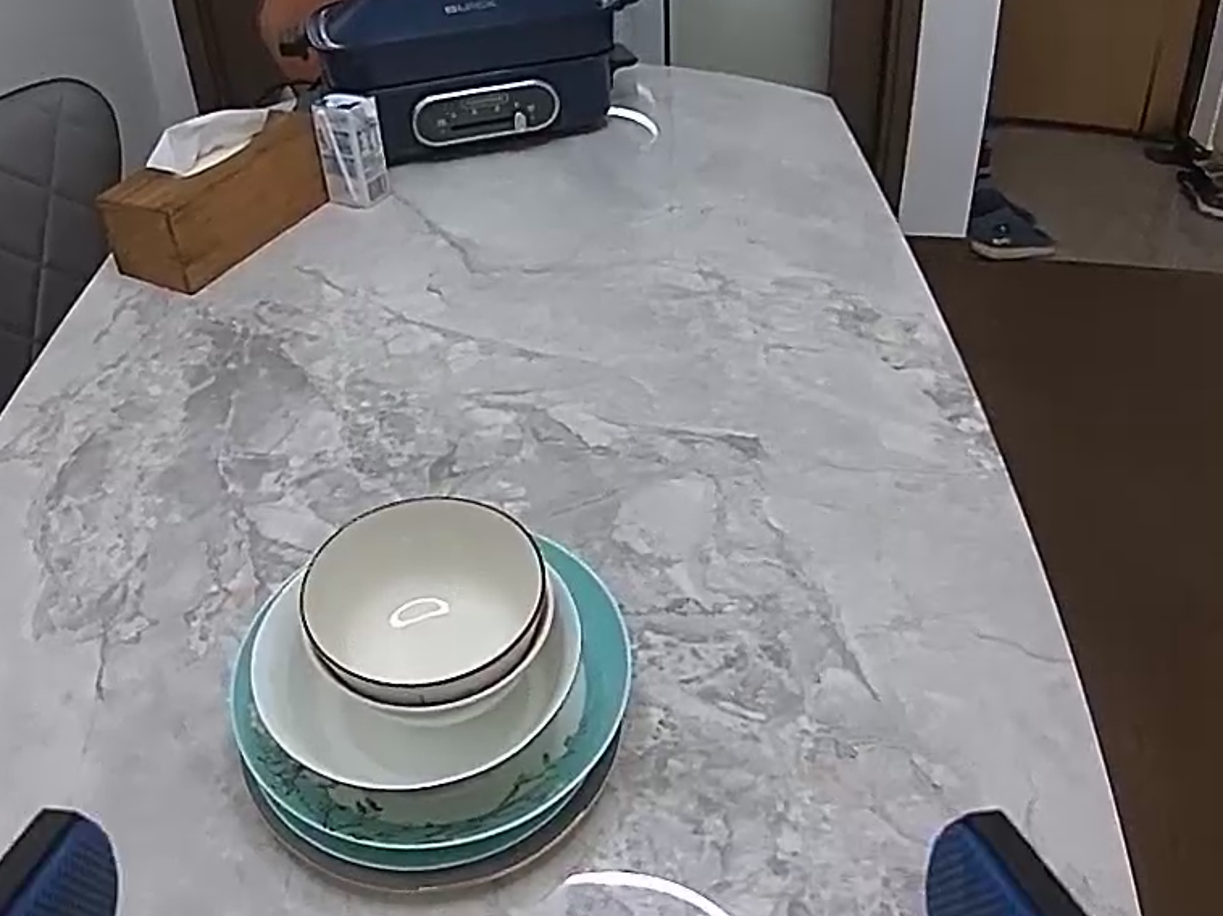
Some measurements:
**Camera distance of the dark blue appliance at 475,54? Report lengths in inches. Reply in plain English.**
In this image, the depth of the dark blue appliance at 475,54 is roughly 36.3 inches.

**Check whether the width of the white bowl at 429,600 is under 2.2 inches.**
No

